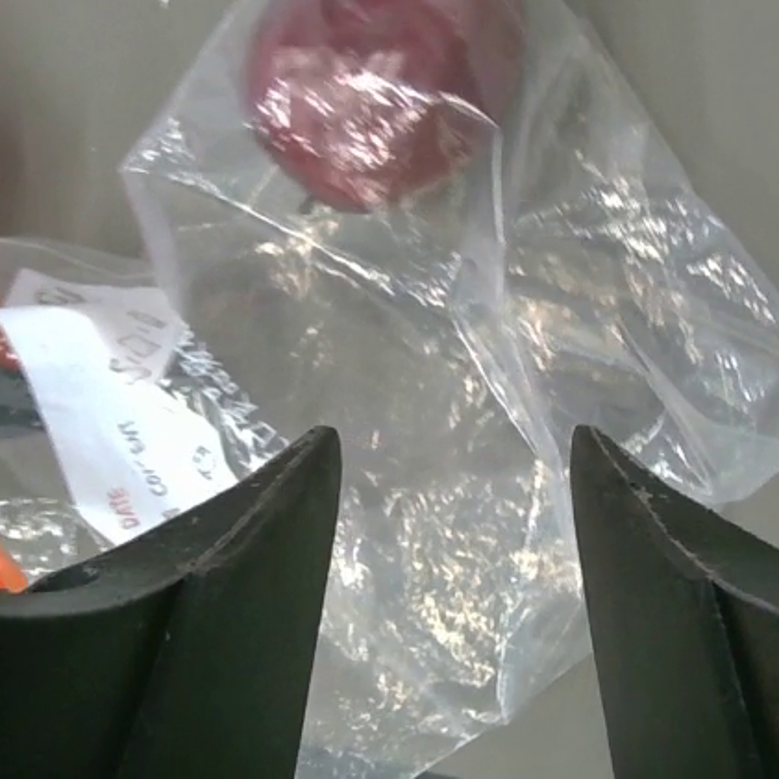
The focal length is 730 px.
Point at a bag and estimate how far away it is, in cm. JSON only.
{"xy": [435, 335], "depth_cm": 26.0}
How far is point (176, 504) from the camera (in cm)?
19.4
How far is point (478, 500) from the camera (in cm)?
25.7
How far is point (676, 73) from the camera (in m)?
0.232
